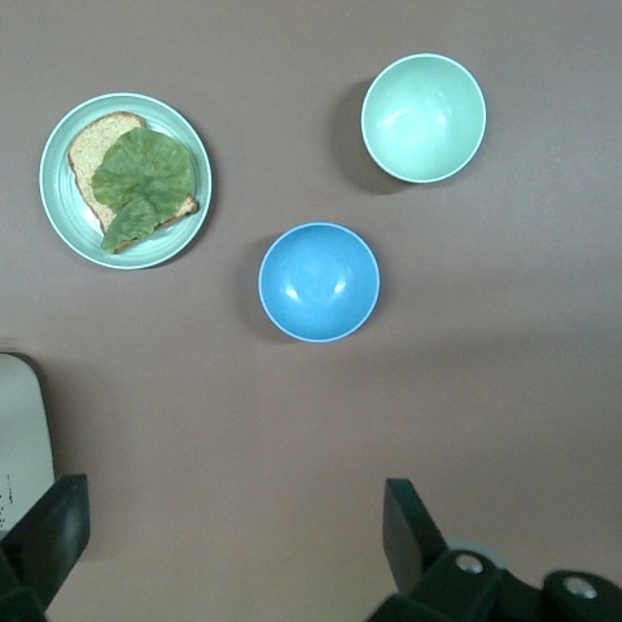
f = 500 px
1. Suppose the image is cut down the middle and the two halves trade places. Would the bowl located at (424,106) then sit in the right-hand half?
no
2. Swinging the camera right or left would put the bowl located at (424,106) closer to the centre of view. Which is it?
right
